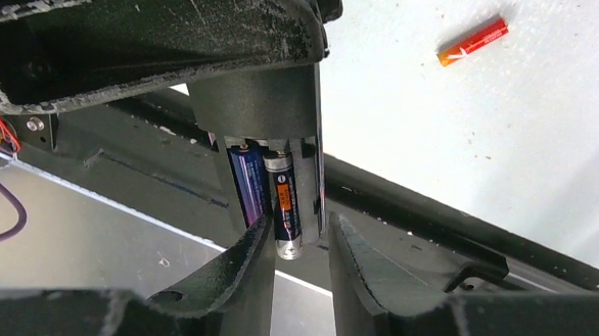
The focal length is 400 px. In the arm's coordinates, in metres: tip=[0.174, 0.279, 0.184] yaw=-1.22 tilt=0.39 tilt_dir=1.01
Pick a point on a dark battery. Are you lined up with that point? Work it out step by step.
Dark battery: at (283, 200)
Where the gripper would land: (301, 219)
Gap right in the image ≈ -0.004 m
Gap up in the image ≈ 0.011 m
Image right, in the arm's axes = (cos(yaw), sin(yaw)) = (cos(-1.22), sin(-1.22)) = (0.344, -0.939)
Image up, in the arm's axes = (-sin(yaw), cos(yaw)) = (0.939, 0.344)
Move = gap right × image right + gap up × image up = -0.004 × (0.344, -0.939) + 0.011 × (0.939, 0.344) = (0.009, 0.008) m
Target = tip + move = (0.174, 0.279) + (0.009, 0.008) = (0.183, 0.287) m
Length of the move = √(0.009² + 0.008²) = 0.012 m
Lined up (within 0.02 m)? 0.012 < 0.02, so yes
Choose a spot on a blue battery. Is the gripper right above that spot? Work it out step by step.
Blue battery: at (246, 187)
Where the gripper would land: (301, 219)
Gap right in the image ≈ -0.017 m
Gap up in the image ≈ 0.017 m
Image right, in the arm's axes = (cos(yaw), sin(yaw)) = (cos(-1.22), sin(-1.22)) = (0.344, -0.939)
Image up, in the arm's axes = (-sin(yaw), cos(yaw)) = (0.939, 0.344)
Move = gap right × image right + gap up × image up = -0.017 × (0.344, -0.939) + 0.017 × (0.939, 0.344) = (0.010, 0.022) m
Target = tip + move = (0.174, 0.279) + (0.010, 0.022) = (0.184, 0.301) m
Length of the move = √(0.010² + 0.022²) = 0.024 m
Lined up (within 0.02 m)? 0.024 ≥ 0.02, so no
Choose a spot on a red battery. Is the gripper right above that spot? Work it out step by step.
Red battery: at (472, 40)
Where the gripper would land: (301, 219)
Gap right in the image ≈ 0.069 m
Gap up in the image ≈ 0.028 m
Image right, in the arm's axes = (cos(yaw), sin(yaw)) = (cos(-1.22), sin(-1.22)) = (0.344, -0.939)
Image up, in the arm's axes = (-sin(yaw), cos(yaw)) = (0.939, 0.344)
Move = gap right × image right + gap up × image up = 0.069 × (0.344, -0.939) + 0.028 × (0.939, 0.344) = (0.050, -0.055) m
Target = tip + move = (0.174, 0.279) + (0.050, -0.055) = (0.224, 0.224) m
Length of the move = √(0.050² + (-0.055)²) = 0.074 m
Lined up (within 0.02 m)? 0.074 ≥ 0.02, so no
